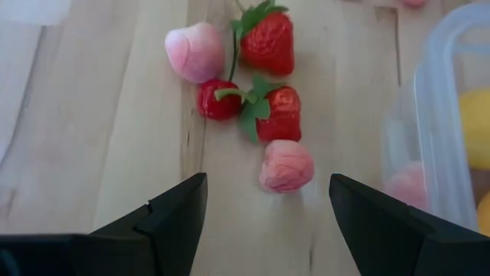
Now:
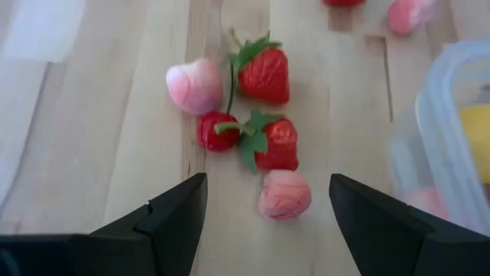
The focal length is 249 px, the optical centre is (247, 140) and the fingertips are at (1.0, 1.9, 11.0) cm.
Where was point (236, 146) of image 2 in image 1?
[237, 115]
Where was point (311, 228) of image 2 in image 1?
[311, 203]
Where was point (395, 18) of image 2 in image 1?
out of view
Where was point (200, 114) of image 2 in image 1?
[201, 82]
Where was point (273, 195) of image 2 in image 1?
[275, 165]
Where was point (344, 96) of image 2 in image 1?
[351, 68]
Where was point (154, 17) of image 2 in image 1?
out of view
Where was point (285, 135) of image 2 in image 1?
[289, 102]
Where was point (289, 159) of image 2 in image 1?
[291, 129]
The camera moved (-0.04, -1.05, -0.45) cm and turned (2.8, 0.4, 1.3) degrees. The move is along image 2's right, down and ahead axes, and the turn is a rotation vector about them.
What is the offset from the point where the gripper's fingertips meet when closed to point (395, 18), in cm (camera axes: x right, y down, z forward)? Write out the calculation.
In image 1: out of view, so can't triangulate
Estimated depth ~ 17.6 cm
Right of the camera ~ 10.6 cm
Down from the camera ~ -8.8 cm
Offset = (right, down, depth) - fingertips = (10.6, -8.8, 17.6) - (1.0, 1.9, 11.0) = (9.6, -10.7, 6.6) cm
Would closing now pinch that exact spot? no
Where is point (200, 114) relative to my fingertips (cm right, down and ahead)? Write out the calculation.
In image 1: (201, 82)
Lens distortion: small
Without the rotation = (201, 82) rotated by (-2.8, -0.4, -1.3) degrees = (199, 96)
Shift in y = 96 - 114 = -18 px
Pixels from centre = 96 - 140 = -44 px
Depth = (focal length * move down - pixels from centre * move ahead) / shift = (249 * (-1.05) - (-44) * (-0.45)) / (-18) = (-261.45 - 19.8) / (-18) = -281.25 / (-18) = 15.6 cm
Right of the camera = (x - centre x) * depth / focal length = (200 - 247) * 15.6 / 249 = -2.9 cm
Down from the camera = (y - centre y) * depth / focal length = (114 - 140) * 15.6 / 249 = -1.6 cm
Offset = (right, down, depth) - fingertips = (-2.9, -1.6, 15.6) - (1.0, 1.9, 11.0) = (-3.9, -3.5, 4.6) cm
Would closing now pinch that exact spot? no
